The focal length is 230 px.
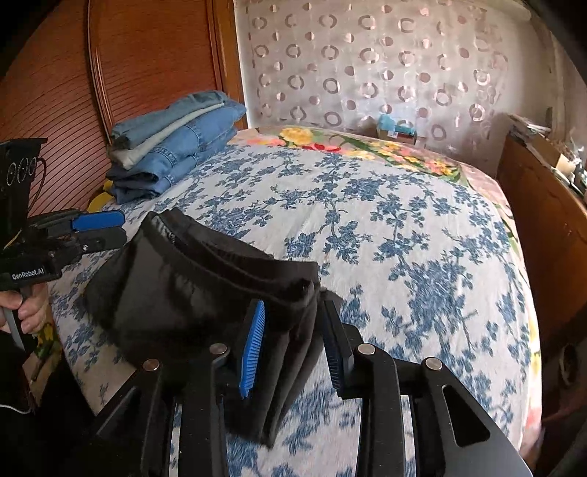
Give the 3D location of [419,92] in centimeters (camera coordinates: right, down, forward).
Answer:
(100.3, -125.6, 124.8)

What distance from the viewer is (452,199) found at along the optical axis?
0.916 feet

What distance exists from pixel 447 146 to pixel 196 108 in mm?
1888

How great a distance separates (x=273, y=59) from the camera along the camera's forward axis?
1496 millimetres

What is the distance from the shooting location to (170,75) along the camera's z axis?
679 millimetres

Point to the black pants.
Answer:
(190, 293)

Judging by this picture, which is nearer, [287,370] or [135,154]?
[287,370]

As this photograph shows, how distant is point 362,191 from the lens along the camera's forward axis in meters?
0.287

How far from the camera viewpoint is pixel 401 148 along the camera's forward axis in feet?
3.430

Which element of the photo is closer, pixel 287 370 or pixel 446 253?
pixel 287 370

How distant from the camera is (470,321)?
0.494 feet

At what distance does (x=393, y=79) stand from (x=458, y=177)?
1071mm

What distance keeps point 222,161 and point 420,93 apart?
1786 millimetres

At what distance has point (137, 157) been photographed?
0.280m

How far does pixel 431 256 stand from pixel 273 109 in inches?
86.29

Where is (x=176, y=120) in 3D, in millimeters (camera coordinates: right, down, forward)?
(-189, -224, 304)

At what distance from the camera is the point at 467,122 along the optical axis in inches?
45.85

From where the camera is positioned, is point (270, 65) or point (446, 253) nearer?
point (446, 253)
